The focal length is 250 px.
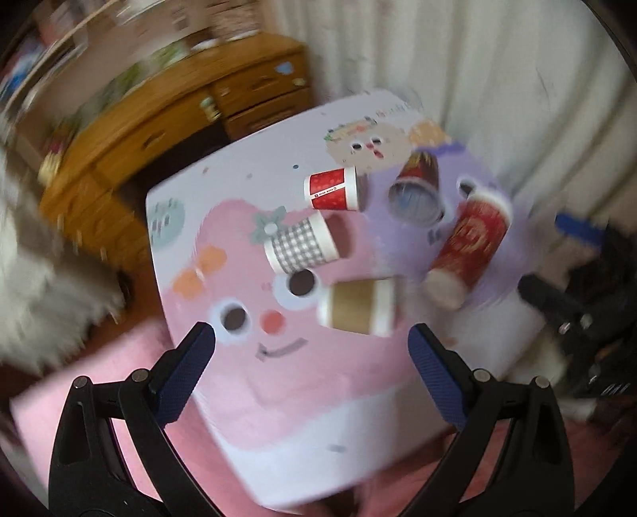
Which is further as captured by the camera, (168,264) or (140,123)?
(140,123)

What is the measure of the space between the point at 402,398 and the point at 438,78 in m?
0.597

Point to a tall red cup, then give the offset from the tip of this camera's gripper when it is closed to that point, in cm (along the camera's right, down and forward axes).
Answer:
(470, 251), offset (20.1, -3.5, 13.3)

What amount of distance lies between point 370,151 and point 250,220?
0.266 metres

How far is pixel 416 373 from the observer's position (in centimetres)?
27.6

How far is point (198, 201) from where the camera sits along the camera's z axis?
44.5cm

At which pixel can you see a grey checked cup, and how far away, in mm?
(301, 243), 309 mm

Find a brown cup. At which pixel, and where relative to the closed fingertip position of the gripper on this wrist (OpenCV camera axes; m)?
(360, 306), offset (0.055, 0.027, 0.135)

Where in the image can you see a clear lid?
(416,191)

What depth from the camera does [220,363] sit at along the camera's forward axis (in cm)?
31.1

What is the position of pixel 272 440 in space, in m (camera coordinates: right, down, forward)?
(-0.053, 0.258, 0.257)

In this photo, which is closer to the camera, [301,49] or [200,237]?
[200,237]

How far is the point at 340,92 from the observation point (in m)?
0.689

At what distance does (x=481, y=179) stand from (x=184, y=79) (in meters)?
0.989

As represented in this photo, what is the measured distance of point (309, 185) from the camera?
1.173ft

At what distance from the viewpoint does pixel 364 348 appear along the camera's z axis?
301mm

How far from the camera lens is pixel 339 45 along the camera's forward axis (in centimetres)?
53.1

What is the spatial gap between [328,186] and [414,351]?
0.284 metres

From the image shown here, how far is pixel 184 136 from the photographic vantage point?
0.699 m

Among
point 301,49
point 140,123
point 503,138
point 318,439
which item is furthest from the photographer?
point 301,49

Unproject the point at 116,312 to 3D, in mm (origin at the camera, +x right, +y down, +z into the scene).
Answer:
(-1033, 324, 960)

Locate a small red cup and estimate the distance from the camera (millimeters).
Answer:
(333,194), 348 millimeters
